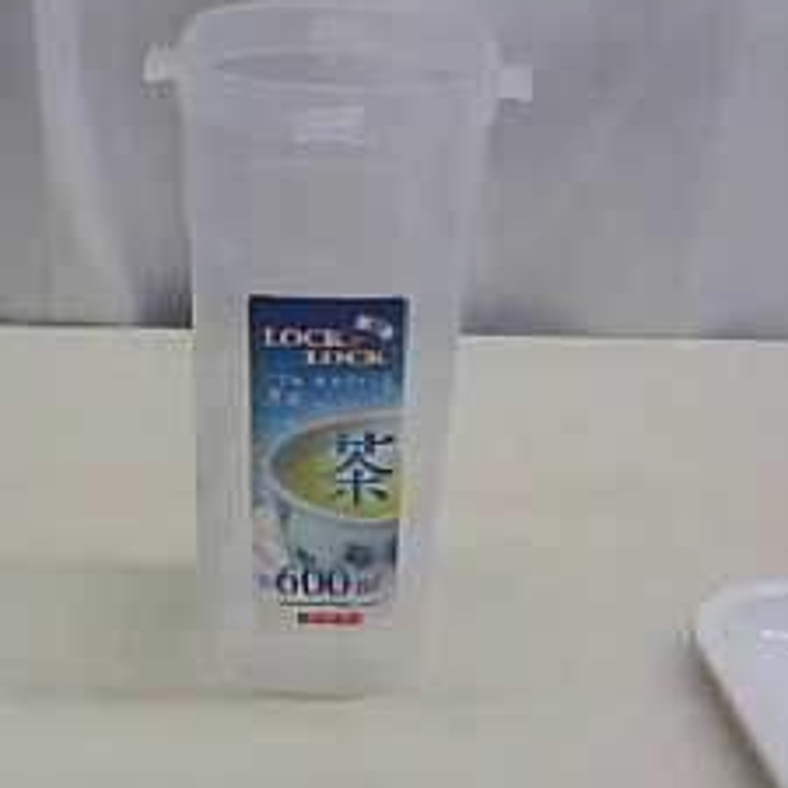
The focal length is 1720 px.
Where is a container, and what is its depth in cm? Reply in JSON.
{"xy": [334, 117], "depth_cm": 38.0}
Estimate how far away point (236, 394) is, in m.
0.425
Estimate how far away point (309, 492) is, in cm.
43.3
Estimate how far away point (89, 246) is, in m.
0.659
